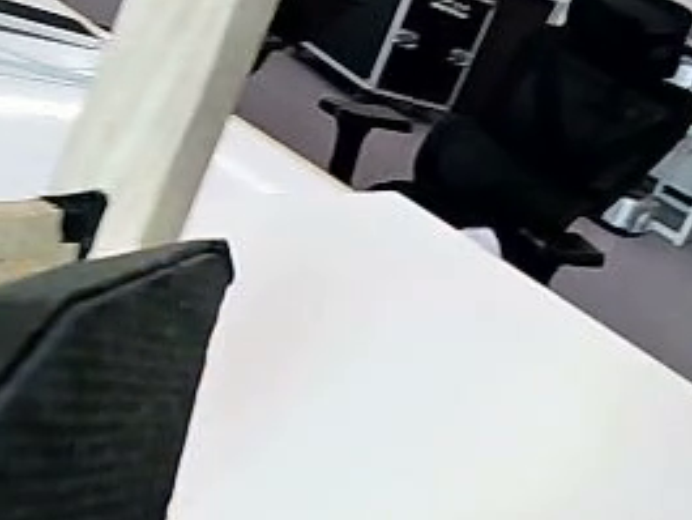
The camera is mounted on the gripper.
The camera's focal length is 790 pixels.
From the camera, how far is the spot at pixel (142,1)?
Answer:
Approx. 231 millimeters.
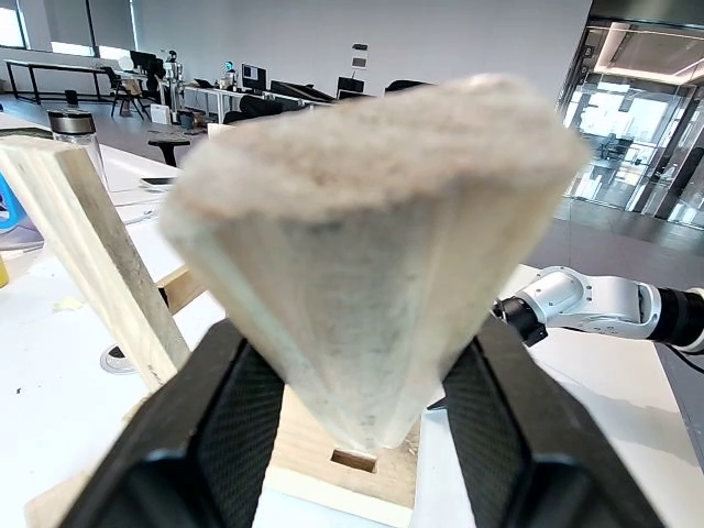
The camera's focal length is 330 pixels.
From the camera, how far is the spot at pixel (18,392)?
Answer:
Approx. 303 millimeters.
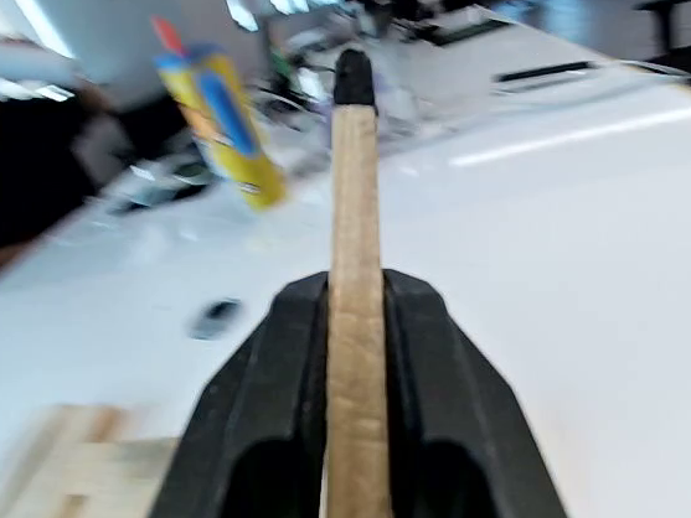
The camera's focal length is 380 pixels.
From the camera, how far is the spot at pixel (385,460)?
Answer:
Approx. 63 millimeters.
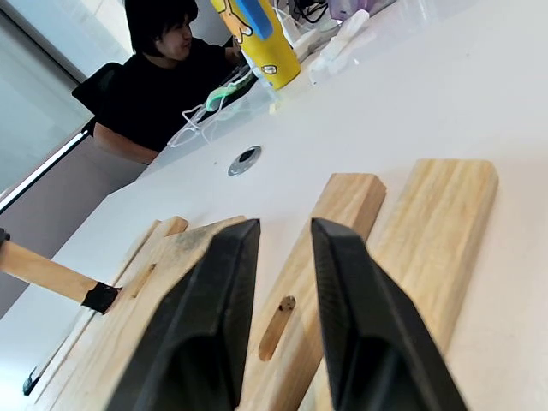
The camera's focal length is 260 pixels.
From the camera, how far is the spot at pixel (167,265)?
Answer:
Approx. 238 millimeters.
